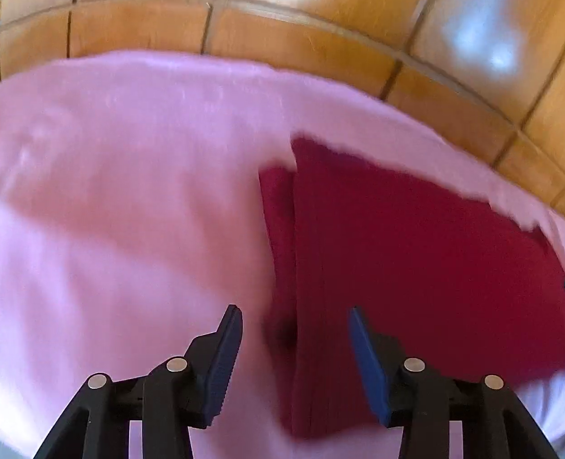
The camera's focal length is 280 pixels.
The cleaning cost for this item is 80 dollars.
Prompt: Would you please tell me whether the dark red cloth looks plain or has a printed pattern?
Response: The dark red cloth looks plain, with no printed pattern visible.

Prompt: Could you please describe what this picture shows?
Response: A dark red piece of fabric lies folded on a pink surface, with black gripper fingers in the foreground and shiny brown panels along the top.

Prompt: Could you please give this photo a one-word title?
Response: Fabric

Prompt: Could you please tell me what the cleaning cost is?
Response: The cleaning cost is 80 dollars.

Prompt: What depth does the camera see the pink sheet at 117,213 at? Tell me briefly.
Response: Along the camera's viewing axis, the pink sheet at 117,213 is 0.197 metres out.

